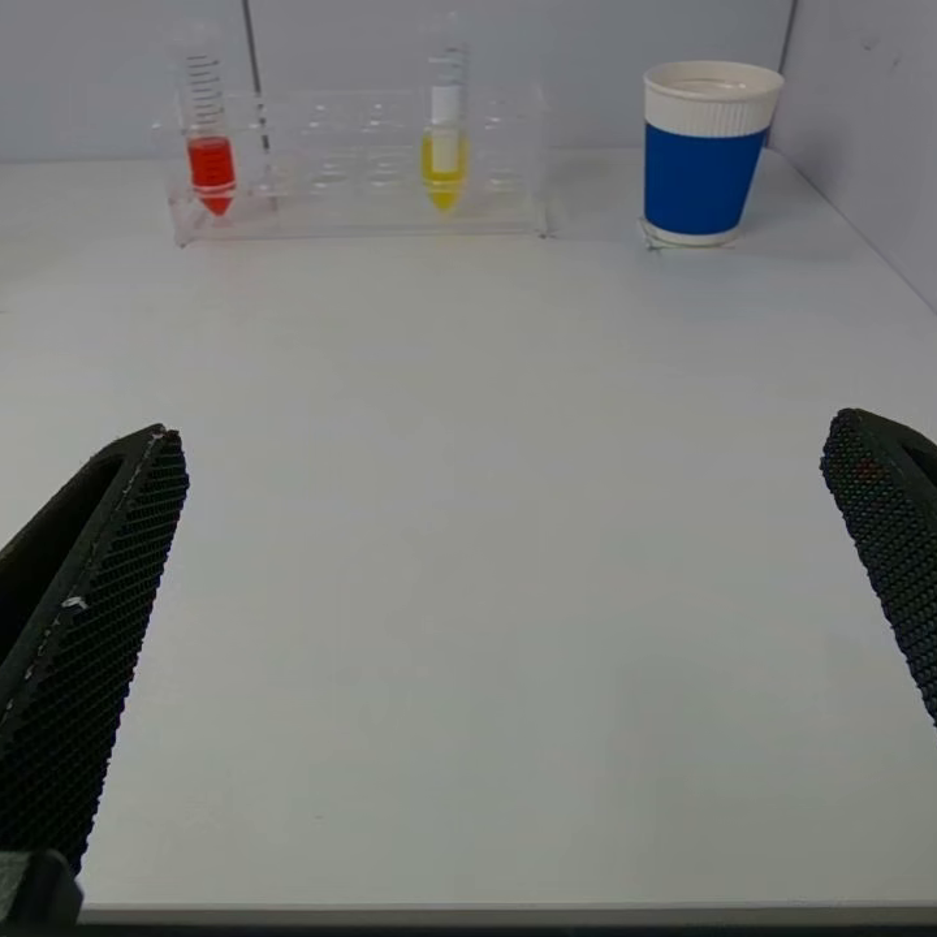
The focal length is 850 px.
Prompt: How long is the blue paper cup at its longest point?
1) 0.109 metres
2) 0.059 metres
Response: 1

Prompt: the blue paper cup how wide
1) 0.063 metres
2) 0.259 metres
3) 0.128 metres
Response: 1

